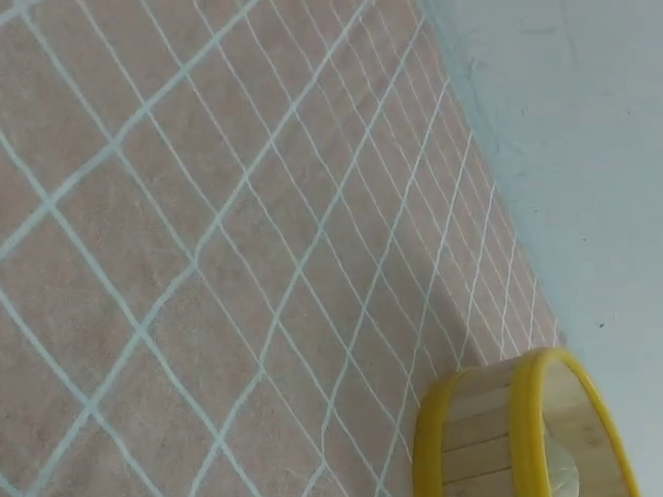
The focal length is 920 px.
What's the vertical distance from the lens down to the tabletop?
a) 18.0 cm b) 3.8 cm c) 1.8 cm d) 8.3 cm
a
